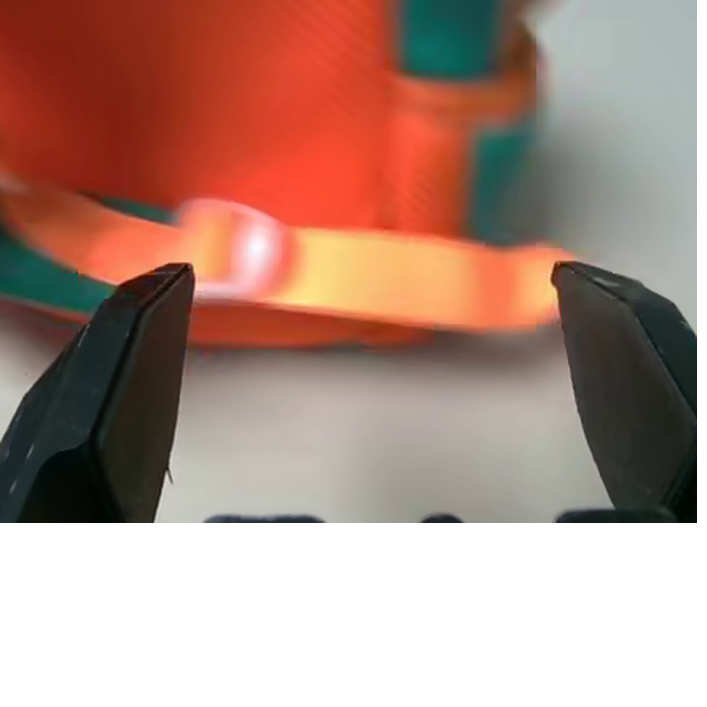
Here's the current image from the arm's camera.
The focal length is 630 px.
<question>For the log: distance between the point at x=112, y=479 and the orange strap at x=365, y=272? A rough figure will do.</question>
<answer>around 12 cm</answer>
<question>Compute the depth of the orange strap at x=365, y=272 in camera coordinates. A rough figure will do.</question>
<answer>around 19 cm</answer>
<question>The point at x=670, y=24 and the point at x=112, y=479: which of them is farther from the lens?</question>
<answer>the point at x=670, y=24</answer>
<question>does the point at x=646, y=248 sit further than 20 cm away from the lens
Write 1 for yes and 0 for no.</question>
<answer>1</answer>
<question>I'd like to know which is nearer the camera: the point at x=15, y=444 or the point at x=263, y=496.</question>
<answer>the point at x=15, y=444</answer>
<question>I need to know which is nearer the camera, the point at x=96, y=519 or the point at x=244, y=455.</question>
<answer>the point at x=96, y=519</answer>
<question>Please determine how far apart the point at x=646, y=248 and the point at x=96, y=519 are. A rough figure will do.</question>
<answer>around 26 cm</answer>
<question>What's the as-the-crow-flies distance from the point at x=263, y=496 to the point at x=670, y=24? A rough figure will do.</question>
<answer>around 34 cm</answer>
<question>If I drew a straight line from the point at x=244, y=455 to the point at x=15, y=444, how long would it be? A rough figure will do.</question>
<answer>around 17 cm</answer>
